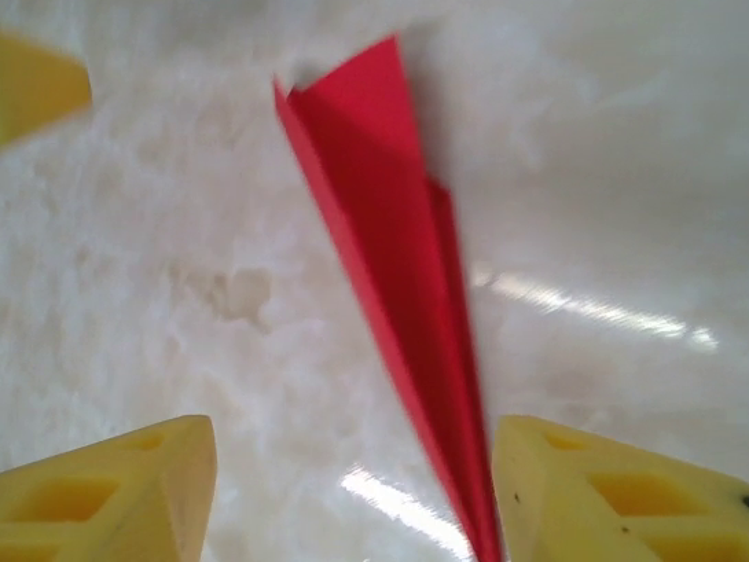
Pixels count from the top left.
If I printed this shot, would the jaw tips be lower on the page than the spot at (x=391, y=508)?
no
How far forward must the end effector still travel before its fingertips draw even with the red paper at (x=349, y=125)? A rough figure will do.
approx. 14 cm
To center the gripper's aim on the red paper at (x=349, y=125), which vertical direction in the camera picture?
up
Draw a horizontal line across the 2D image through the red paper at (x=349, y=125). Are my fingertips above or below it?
below
